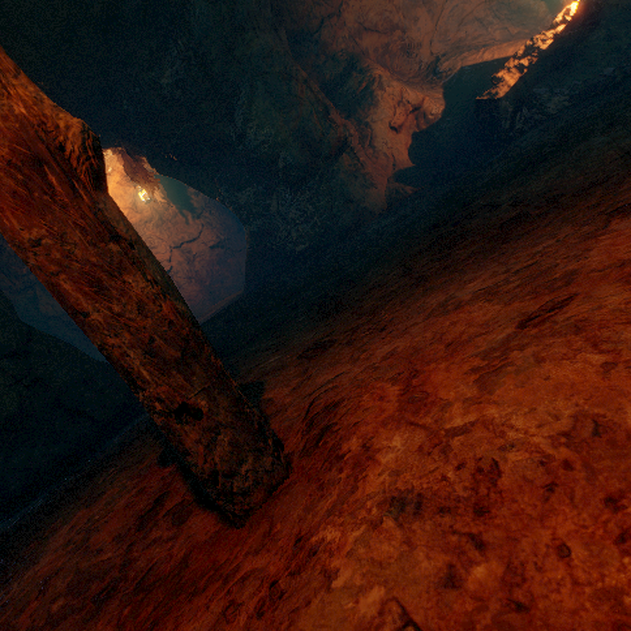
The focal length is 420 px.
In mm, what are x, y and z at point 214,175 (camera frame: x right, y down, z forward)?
(-2315, -3190, 9406)

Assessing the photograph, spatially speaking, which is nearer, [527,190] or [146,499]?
[146,499]

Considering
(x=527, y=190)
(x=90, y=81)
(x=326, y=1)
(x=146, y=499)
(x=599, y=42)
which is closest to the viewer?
(x=146, y=499)

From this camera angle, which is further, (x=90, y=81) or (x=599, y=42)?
(x=90, y=81)

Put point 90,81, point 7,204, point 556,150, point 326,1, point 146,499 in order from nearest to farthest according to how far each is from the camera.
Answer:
1. point 7,204
2. point 146,499
3. point 556,150
4. point 90,81
5. point 326,1

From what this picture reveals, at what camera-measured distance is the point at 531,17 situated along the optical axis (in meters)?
9.94

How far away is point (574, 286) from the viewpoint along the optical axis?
4.75 ft

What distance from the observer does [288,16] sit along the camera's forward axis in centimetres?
769

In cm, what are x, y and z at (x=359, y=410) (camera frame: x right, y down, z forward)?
(15, 33, 146)

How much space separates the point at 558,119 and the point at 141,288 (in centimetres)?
596

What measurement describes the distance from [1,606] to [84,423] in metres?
2.80

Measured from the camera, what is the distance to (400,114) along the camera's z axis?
8.41 metres

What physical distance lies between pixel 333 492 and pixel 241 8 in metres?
7.49

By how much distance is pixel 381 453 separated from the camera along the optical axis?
1.12 meters

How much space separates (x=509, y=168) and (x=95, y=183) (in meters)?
4.05

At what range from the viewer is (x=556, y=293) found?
57.3 inches

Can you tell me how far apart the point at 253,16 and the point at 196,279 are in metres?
9.22

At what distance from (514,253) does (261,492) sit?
1657 mm

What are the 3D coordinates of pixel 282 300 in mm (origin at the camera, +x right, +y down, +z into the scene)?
(-487, -215, 5950)

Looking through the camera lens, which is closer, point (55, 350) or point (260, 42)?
point (55, 350)

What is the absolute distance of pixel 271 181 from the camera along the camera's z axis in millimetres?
8375

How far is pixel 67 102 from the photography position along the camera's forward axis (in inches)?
303

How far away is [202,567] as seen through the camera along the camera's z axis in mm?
1259
